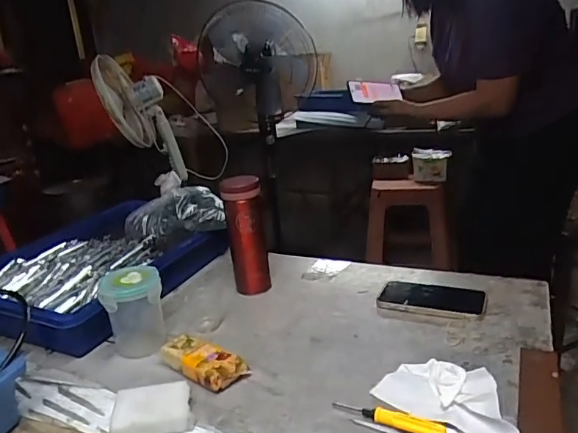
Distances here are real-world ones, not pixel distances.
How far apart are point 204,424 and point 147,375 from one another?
0.447 ft

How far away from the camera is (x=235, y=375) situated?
0.566m

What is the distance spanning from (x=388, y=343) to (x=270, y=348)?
15.2 centimetres

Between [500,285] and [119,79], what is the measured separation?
1.657 metres

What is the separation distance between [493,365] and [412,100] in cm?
80.9

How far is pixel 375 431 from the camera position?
478mm

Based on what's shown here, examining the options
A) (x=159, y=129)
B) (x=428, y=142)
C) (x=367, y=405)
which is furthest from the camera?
(x=159, y=129)

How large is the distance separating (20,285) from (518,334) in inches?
27.05

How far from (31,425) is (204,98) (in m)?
1.812

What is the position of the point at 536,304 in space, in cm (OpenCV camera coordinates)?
(33.4, 11.8, 65.4)

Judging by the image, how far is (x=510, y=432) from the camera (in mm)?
454

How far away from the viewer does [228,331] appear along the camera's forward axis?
666 mm

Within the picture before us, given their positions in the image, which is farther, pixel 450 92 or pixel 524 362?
pixel 450 92

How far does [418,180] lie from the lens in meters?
1.735

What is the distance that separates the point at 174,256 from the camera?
795 mm

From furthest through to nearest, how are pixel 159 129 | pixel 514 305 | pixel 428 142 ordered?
1. pixel 159 129
2. pixel 428 142
3. pixel 514 305

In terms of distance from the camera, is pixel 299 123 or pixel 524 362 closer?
pixel 524 362

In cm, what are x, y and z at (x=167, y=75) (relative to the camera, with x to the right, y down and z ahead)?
(-54.0, -62.4, 213.5)

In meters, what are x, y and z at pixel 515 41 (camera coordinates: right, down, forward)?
(0.477, -0.370, 1.021)

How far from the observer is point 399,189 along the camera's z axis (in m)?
1.782

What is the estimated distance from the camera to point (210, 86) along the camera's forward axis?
2113 millimetres

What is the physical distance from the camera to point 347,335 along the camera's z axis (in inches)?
25.47

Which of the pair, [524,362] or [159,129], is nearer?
[524,362]
